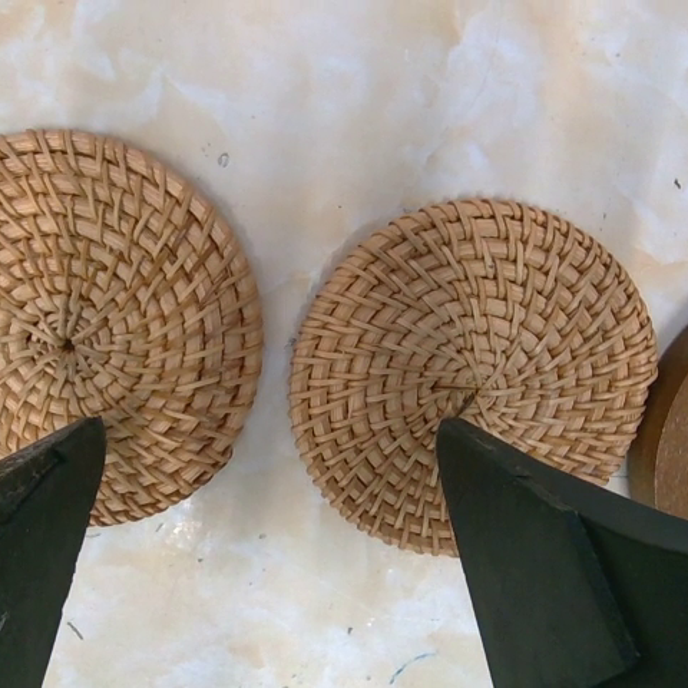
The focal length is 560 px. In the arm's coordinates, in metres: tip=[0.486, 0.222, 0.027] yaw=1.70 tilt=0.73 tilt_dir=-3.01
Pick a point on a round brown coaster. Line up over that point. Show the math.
Round brown coaster: at (684, 459)
Where the gripper would land: (271, 416)
Gap right in the image ≈ 0.111 m
Gap up in the image ≈ -0.009 m
Image right, in the arm's axes = (cos(yaw), sin(yaw)) = (cos(1.70), sin(1.70)) = (-0.129, 0.992)
Image up, in the arm's axes = (-sin(yaw), cos(yaw)) = (-0.992, -0.129)
Move = gap right × image right + gap up × image up = 0.111 × (-0.129, 0.992) + (-0.009) × (-0.992, -0.129) = (-0.005, 0.111) m
New position = tip + move = (0.486, 0.222) + (-0.005, 0.111) = (0.481, 0.333) m
Distance to move = √((-0.005)² + 0.111²) = 0.111 m
Lined up before moving (within 0.02 m)? 0.111 ≥ 0.02, so no
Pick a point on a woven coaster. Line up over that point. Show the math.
Woven coaster: at (53, 283)
Where the gripper would land: (271, 416)
Gap right in the image ≈ -0.057 m
Gap up in the image ≈ 0.037 m
Image right, in the arm's axes = (cos(yaw), sin(yaw)) = (cos(1.70), sin(1.70)) = (-0.129, 0.992)
Image up, in the arm's axes = (-sin(yaw), cos(yaw)) = (-0.992, -0.129)
Move = gap right × image right + gap up × image up = -0.057 × (-0.129, 0.992) + 0.037 × (-0.992, -0.129) = (-0.029, -0.061) m
New position = tip + move = (0.486, 0.222) + (-0.029, -0.061) = (0.457, 0.161) m
Distance to move = √((-0.029)² + (-0.061)²) = 0.068 m
Lined up before moving (within 0.02 m)? 0.068 ≥ 0.02, so no
